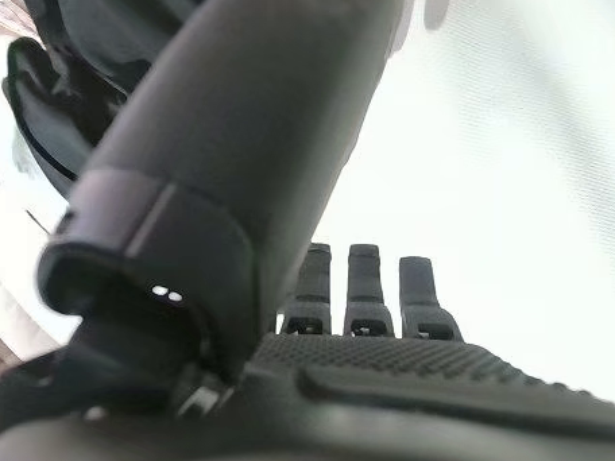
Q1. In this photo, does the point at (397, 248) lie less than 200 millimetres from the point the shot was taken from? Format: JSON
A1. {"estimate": false}

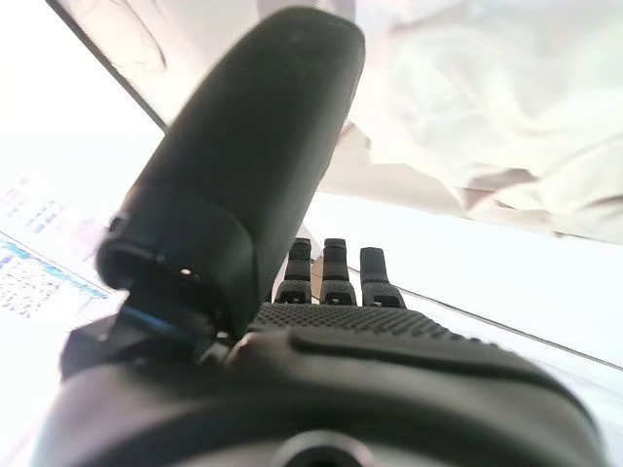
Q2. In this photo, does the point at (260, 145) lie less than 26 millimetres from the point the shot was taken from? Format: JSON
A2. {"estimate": false}

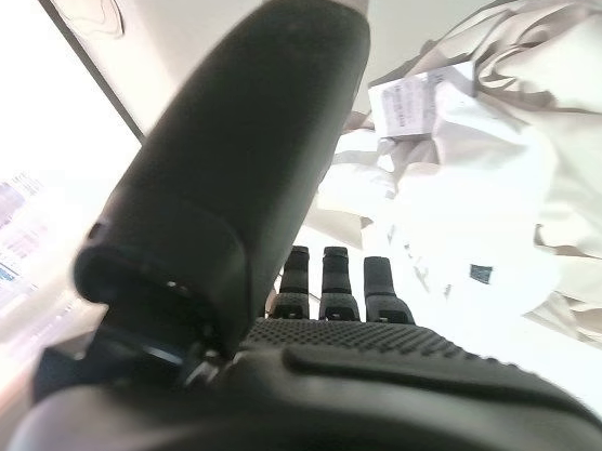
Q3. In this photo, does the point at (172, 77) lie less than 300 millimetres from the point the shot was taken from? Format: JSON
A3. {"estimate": false}

